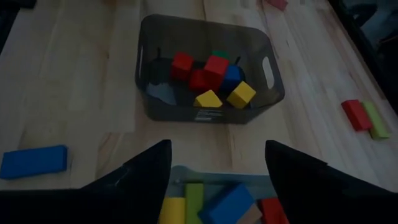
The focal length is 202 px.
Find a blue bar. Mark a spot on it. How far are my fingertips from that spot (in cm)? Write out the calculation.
Where the fingertips would meet: pixel (220, 146), depth: about 10.9 cm
Blue bar: pixel (33, 161), depth: about 23.1 cm
Ahead = object depth - fingertip depth = 23.1 - 10.9 = 12.2 cm
Right of the fingertips: about -20.4 cm
Down from the fingertips: about 3.8 cm
Total distance = sqrt(ahead^2 + right^2 + down^2) = sqrt(12.2^2 + (-20.4)^2 + 3.8^2) = 24.1 cm
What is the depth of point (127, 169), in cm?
7.0
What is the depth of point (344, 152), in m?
0.35
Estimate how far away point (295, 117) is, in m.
0.36
